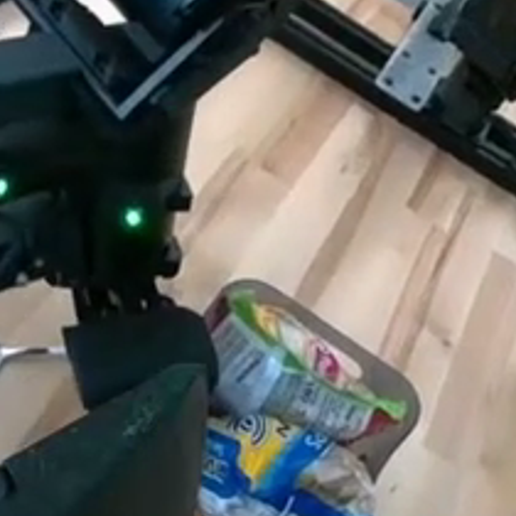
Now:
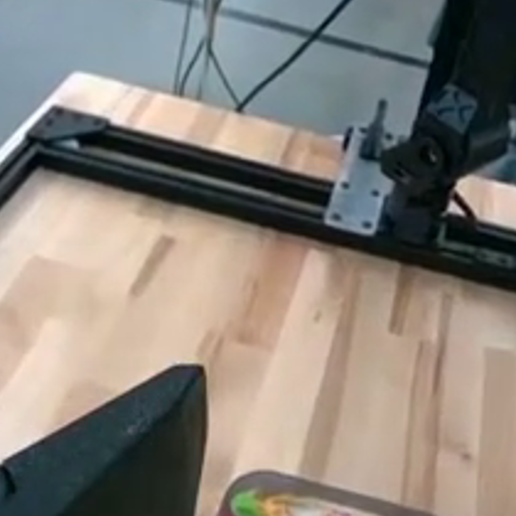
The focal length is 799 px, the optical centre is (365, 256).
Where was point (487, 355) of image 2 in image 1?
[492, 259]
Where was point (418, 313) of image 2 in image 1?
[440, 198]
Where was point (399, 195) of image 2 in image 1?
[455, 80]
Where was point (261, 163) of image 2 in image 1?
[330, 5]
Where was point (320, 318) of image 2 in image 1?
[346, 170]
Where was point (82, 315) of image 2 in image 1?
hidden
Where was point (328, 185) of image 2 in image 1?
[388, 48]
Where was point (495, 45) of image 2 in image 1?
moved
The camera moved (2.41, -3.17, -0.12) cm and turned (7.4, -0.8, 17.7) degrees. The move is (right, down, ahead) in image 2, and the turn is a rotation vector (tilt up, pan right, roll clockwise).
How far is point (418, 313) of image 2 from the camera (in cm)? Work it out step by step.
Same point in image 1: (440, 198)
Lens distortion: small
Without the rotation = (440, 198) rotated by (-7.4, 0.8, -17.7) degrees = (446, 278)
Parallax in y = 278 - 313 = -35 px
Pixels from centre = 278 - 256 = 22 px
Depth = (focal length * move down - pixels from centre * move ahead) / parallax = (799 * (-3.17) - 22 * (-0.12)) / (-35) = (-2532.83 - (-2.64)) / (-35) = -2530.19 / (-35) = 72.3 cm
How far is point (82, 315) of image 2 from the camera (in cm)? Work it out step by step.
Same point in image 1: hidden, so can't triangulate
Estimated depth: about 63.5 cm
